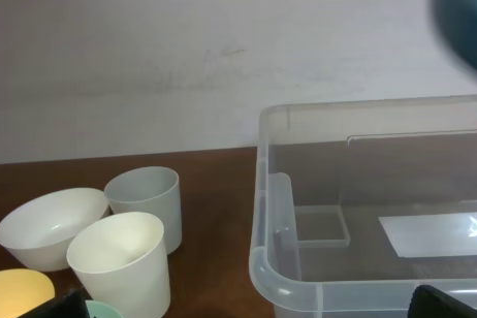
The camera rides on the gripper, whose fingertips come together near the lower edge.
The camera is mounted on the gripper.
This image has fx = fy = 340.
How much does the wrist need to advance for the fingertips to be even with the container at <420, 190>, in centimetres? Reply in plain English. Only counting the approach direction, the container at <420, 190> is forward of the fingertip plane by 28.9cm.
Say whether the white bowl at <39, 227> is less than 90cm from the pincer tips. yes
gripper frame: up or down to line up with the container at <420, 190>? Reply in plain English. In the tool frame, pointing straight at the container at <420, 190> requires the gripper to move down.
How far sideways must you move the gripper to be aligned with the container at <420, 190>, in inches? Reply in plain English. The TCP must translate sideways to align with the container at <420, 190>, by 7.9in to the right.
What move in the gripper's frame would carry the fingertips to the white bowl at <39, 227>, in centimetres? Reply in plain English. In the gripper's own frame, the offset from the fingertips to the white bowl at <39, 227> is 26.0cm to the left, 15.1cm down and 27.0cm forward.
